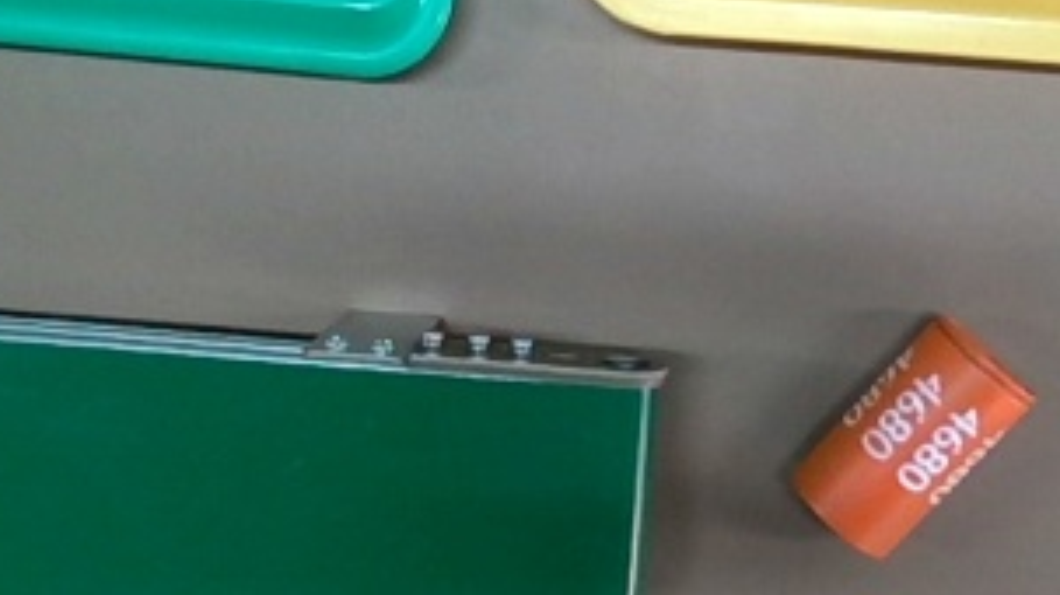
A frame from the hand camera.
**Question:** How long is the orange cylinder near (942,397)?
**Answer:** 8.1 cm

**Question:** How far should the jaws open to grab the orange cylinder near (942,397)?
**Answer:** 4.6 cm

